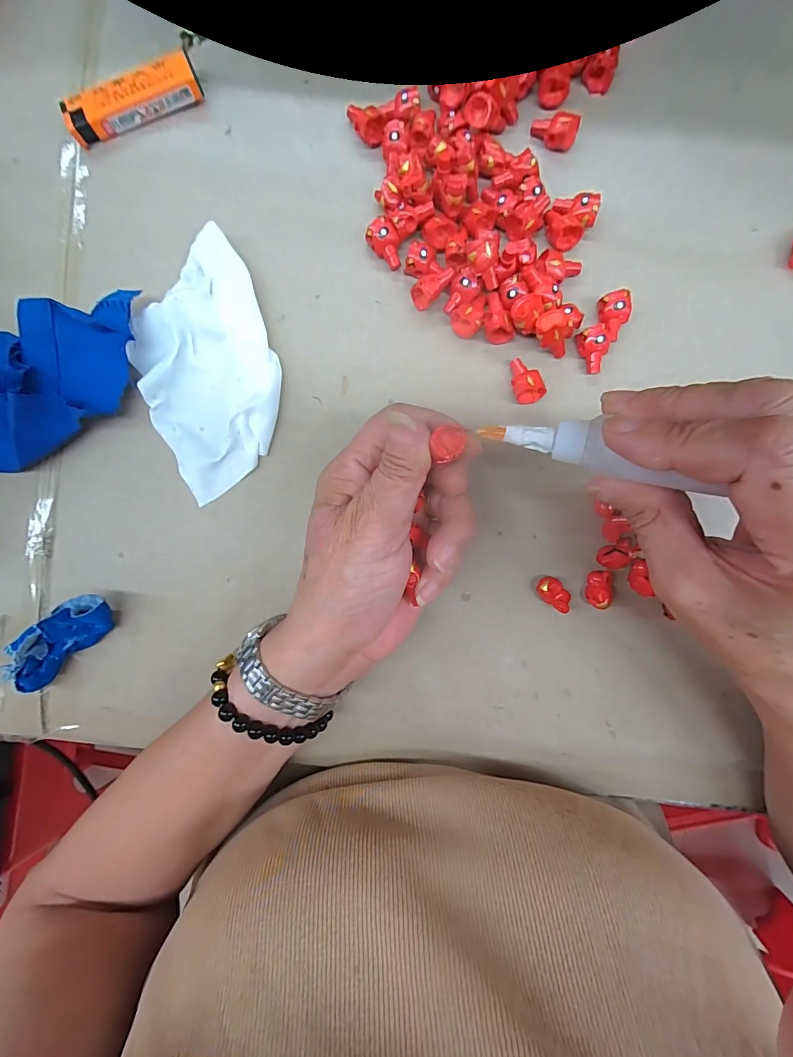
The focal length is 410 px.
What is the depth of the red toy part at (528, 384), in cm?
23.3
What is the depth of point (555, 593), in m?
0.228
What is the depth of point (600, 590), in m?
0.225
